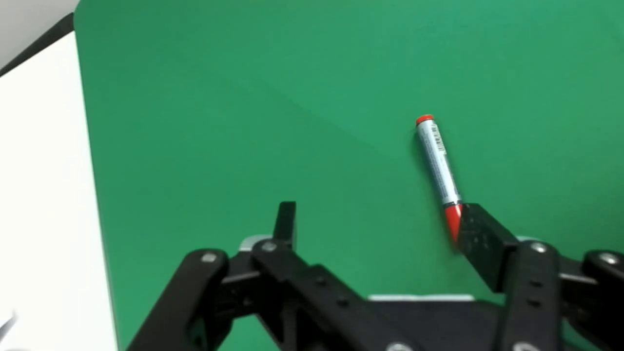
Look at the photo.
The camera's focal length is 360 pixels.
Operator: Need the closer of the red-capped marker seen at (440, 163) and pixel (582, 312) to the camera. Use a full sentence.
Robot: Looking at the red-capped marker seen at (440, 163) and pixel (582, 312), the camera sits closer to pixel (582, 312).
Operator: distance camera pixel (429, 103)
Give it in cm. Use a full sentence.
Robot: The estimated depth of pixel (429, 103) from the camera is 36.3 centimetres.
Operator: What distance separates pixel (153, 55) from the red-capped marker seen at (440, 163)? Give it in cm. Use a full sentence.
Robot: Measured point to point, pixel (153, 55) and the red-capped marker seen at (440, 163) are 42.8 centimetres apart.
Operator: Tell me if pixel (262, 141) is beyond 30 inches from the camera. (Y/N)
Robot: N.
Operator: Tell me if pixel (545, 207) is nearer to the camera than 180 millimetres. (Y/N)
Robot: N.
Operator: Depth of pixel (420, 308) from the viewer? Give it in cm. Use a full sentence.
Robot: In this image, the depth of pixel (420, 308) is roughly 9.3 centimetres.
